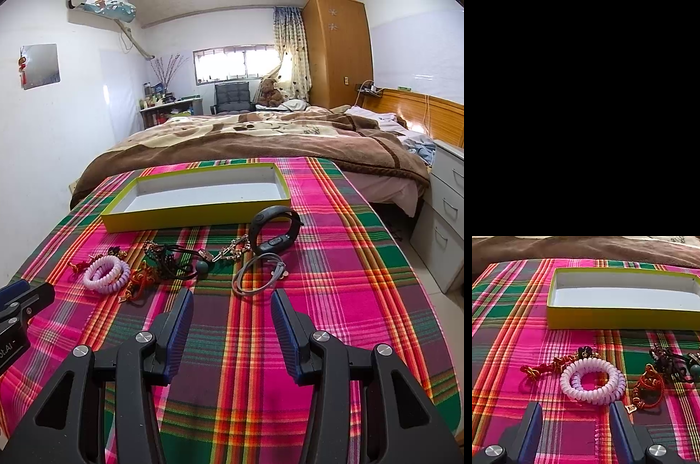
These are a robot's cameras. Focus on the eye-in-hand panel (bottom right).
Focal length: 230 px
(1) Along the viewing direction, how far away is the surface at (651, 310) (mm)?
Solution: approx. 276 millimetres
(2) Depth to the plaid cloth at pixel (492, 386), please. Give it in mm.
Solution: approx. 216 millimetres
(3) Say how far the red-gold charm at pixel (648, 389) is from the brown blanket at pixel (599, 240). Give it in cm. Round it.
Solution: approx. 83 centimetres
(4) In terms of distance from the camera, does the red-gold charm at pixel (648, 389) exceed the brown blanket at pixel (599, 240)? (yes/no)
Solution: no
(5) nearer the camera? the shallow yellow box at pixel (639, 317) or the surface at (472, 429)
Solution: the surface at (472, 429)
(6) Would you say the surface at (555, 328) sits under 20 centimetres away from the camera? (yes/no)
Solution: no
